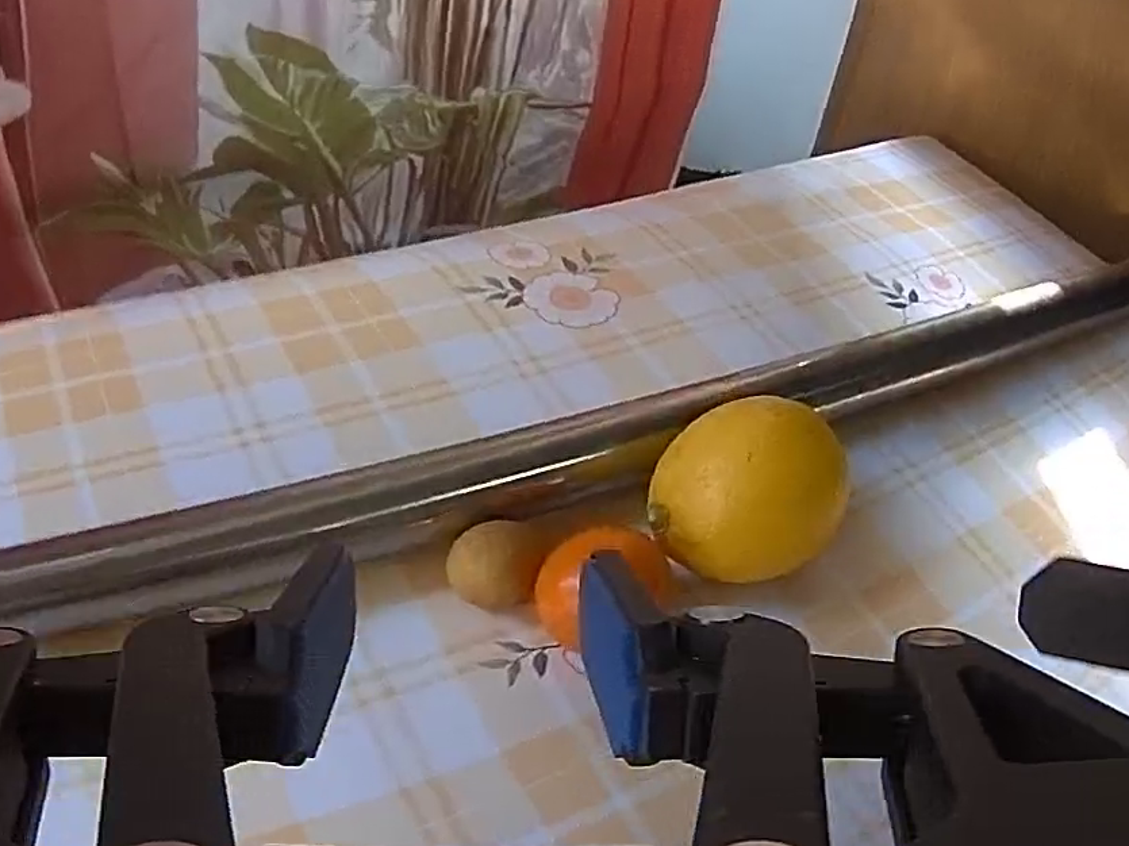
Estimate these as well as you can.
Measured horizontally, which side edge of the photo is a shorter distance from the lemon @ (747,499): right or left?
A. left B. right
B
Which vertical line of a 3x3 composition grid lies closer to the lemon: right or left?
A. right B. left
A
